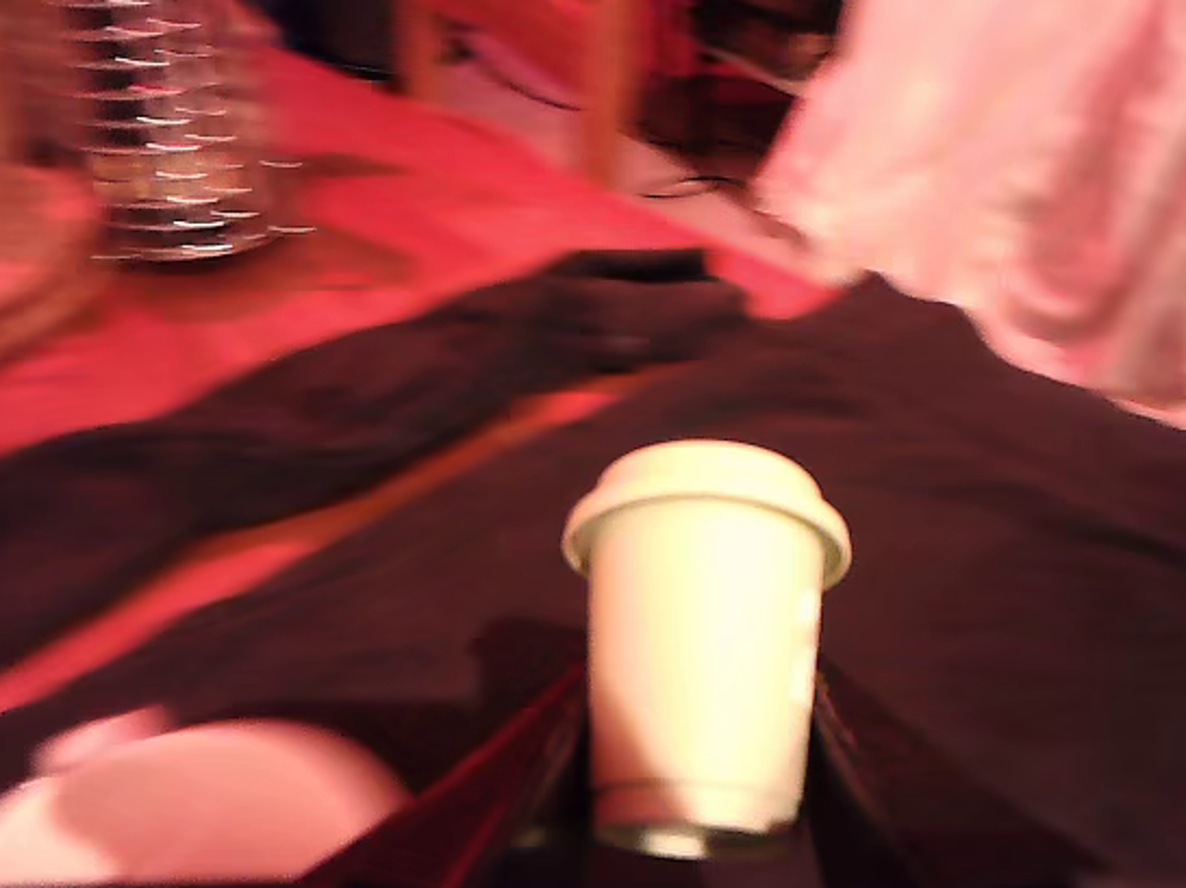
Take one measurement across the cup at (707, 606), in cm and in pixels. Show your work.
Actual size: about 4.5 cm
Opposite edges: (707, 441), (707, 856)
Size in pixels = 856 - 441 = 415 px
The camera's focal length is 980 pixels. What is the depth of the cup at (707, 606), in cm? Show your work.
Depth = focal length * actual size / size in pixels = 980 * 4.5 / 415 = 10.6 cm
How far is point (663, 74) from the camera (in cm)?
223.4
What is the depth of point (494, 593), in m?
0.305
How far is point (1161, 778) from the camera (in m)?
0.253
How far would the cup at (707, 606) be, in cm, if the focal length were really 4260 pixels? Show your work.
Depth = focal length * actual size / size in pixels = 4260 * 4.5 / 415 = 46.2 cm
